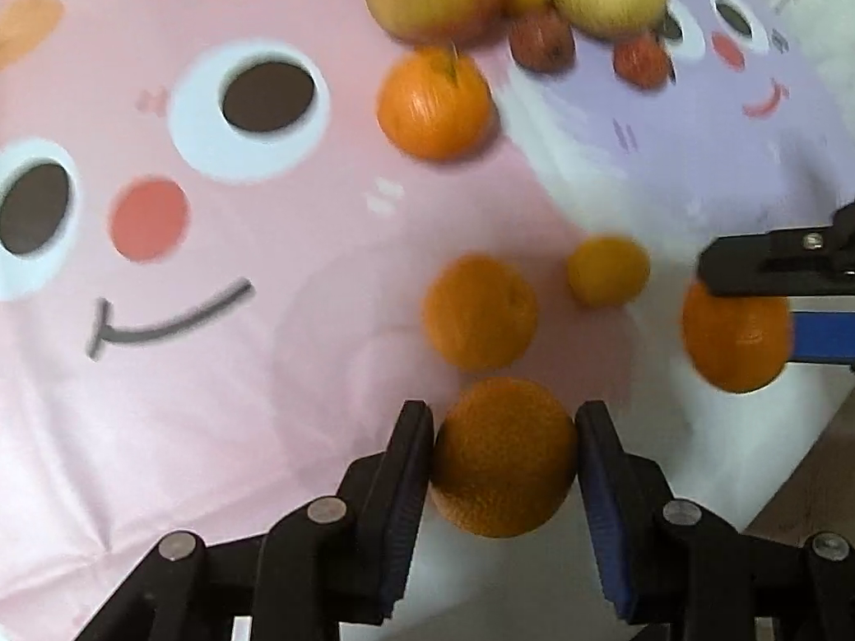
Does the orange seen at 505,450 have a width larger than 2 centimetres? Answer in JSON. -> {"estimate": true}
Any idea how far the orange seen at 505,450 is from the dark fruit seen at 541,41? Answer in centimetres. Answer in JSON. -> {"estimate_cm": 18.3}
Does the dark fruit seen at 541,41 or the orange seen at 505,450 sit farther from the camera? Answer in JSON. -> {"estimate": "dark fruit"}
